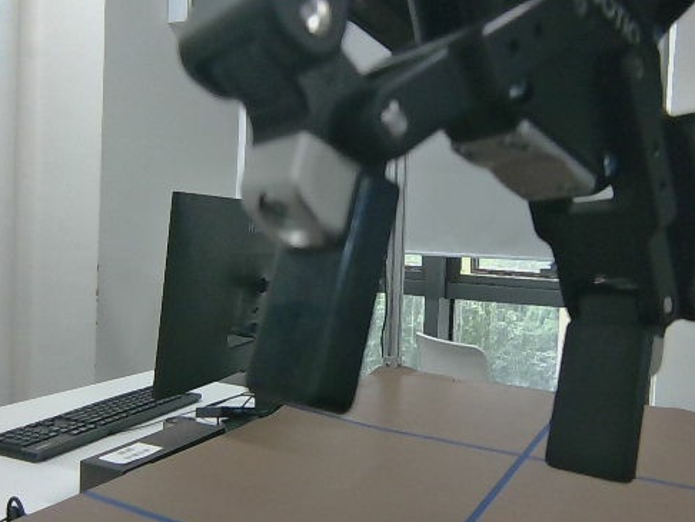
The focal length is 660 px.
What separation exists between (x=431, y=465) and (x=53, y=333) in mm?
1838

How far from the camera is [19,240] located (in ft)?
7.75

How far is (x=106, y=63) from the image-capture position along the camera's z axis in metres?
2.21

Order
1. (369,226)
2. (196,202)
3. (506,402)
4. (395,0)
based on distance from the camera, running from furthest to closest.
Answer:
(506,402)
(196,202)
(395,0)
(369,226)

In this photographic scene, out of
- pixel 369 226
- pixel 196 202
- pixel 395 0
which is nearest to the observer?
pixel 369 226

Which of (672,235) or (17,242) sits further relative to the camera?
(17,242)

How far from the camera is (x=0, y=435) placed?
1.17 m

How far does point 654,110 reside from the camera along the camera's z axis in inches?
6.08

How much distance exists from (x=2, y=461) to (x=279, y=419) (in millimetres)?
460

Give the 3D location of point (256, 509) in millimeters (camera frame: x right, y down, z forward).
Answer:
(-96, 265, 717)

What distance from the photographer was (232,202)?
1.14 metres

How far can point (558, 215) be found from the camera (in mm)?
165

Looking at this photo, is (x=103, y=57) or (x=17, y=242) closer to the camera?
(x=103, y=57)

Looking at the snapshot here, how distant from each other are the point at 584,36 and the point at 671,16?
38 mm

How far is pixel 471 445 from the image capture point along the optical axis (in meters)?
0.94

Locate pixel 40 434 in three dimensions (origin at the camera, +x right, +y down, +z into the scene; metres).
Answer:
(-0.532, 0.301, 1.185)

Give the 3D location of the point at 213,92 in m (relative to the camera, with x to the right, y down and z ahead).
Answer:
(-0.024, -0.030, 0.120)

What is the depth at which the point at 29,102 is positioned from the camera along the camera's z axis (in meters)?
2.31

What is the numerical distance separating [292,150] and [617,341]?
10.0 cm

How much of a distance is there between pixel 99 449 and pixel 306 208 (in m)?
1.17

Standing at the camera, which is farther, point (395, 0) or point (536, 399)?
point (536, 399)

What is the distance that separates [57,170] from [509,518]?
2030 mm

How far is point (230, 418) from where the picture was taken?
48.83 inches
